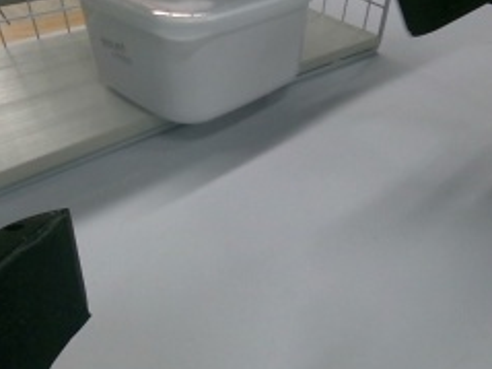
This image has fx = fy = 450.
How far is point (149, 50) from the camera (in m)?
0.236
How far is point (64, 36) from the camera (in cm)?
35.5
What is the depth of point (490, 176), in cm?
27.9
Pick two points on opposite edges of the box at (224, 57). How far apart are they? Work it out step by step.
Real size ≈ 12.9 cm
Endpoints: (95, 57), (299, 57)
Apparent size = 299 - 95 = 204 px
